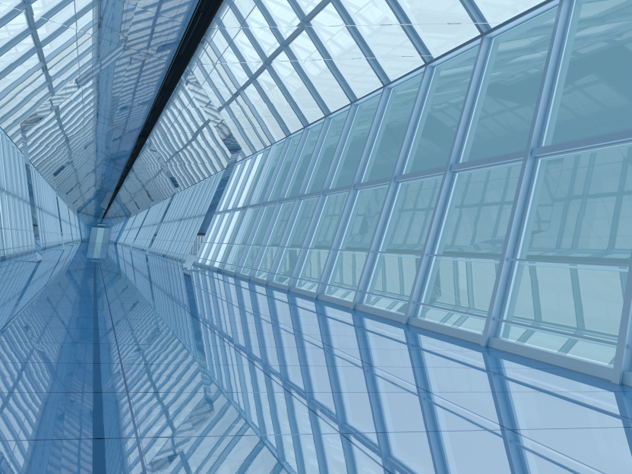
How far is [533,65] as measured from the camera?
44249mm

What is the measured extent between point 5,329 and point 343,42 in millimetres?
5847

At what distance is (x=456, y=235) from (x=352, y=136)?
27.0 ft

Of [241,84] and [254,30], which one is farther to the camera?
[241,84]

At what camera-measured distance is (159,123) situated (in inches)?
611

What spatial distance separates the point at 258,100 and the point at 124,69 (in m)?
3.59

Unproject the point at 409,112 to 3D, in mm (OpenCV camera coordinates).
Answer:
(5481, -7150, 37399)

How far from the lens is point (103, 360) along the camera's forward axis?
531 cm

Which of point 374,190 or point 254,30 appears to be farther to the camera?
point 374,190

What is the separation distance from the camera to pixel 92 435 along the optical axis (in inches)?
133

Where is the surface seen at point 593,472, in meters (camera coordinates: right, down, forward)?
(1.27, 1.02, 3.33)

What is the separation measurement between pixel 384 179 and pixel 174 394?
8411 mm

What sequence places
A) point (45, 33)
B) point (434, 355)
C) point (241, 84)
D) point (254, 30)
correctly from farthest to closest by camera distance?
point (241, 84) > point (45, 33) > point (254, 30) > point (434, 355)

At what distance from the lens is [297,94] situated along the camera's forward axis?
13.7 metres

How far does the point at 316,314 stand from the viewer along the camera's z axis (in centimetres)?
1019

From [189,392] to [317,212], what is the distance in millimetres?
11243

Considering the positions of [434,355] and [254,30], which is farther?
[254,30]

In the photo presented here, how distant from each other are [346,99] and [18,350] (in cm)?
1092

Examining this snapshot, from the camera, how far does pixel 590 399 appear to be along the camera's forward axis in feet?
16.6

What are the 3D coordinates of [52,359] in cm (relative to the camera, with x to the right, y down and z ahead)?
(-193, 84, 520)

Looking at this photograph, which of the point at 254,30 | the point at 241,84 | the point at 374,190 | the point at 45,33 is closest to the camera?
the point at 254,30

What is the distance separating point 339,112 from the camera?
16.8 metres

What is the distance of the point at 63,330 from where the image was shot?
672 cm
